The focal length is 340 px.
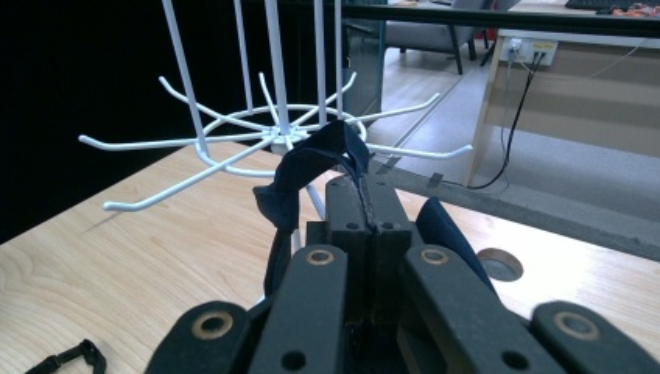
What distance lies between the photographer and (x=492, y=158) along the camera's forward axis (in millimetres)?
1790

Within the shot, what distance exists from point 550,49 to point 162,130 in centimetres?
133.6

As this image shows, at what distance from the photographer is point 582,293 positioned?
1.115 feet

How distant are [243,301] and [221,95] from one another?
1174 millimetres

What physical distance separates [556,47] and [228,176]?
116.4 cm

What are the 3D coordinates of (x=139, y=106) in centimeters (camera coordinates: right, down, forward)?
(-59.9, -25.2, 106.1)

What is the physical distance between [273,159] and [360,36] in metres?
1.20

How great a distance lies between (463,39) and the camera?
2.78 metres

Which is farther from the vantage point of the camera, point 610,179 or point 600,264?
point 610,179

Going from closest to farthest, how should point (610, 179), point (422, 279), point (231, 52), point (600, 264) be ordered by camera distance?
point (422, 279)
point (600, 264)
point (231, 52)
point (610, 179)

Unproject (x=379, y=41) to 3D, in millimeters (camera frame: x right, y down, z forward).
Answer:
(261, -763, 1773)

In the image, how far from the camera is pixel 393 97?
2.48 meters

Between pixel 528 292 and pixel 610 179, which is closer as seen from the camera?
pixel 528 292

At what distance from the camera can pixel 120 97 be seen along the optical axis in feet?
3.28

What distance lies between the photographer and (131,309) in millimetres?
342

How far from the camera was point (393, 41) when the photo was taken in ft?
8.91

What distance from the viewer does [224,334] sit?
0.178 feet
